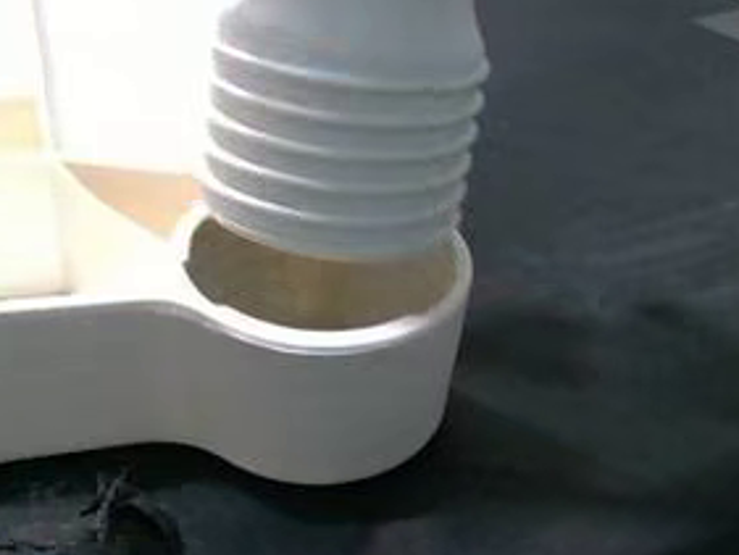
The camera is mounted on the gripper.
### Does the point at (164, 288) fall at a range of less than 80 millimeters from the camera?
No.

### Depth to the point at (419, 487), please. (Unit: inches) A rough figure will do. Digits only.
8

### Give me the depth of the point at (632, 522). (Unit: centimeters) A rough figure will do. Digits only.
19

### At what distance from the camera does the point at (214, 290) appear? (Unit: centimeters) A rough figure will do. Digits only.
19

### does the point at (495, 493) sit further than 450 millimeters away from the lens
No.

